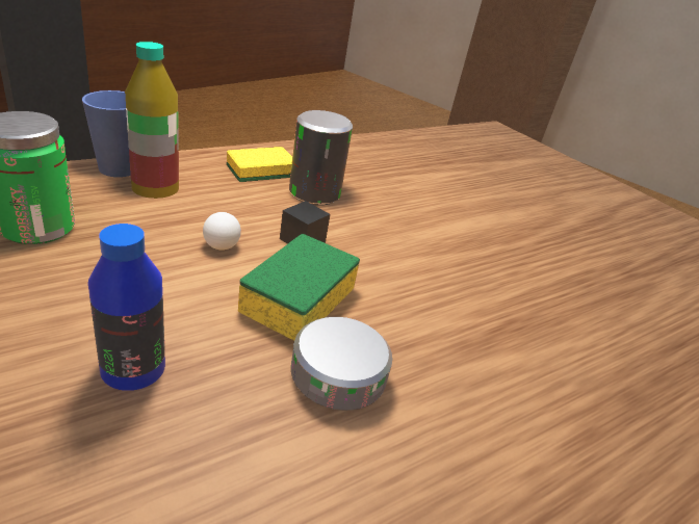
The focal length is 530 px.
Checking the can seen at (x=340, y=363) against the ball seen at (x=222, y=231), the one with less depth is the can.
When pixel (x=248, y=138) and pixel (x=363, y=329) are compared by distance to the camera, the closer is pixel (x=363, y=329).
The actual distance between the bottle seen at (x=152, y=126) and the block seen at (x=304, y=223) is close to 0.22 m.
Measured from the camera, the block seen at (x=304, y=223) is 0.60 m away.
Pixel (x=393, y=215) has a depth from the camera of 0.74 m.
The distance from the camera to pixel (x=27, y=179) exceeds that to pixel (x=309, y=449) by 0.10 m.
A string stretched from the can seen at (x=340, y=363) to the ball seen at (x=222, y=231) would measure 0.22 m.
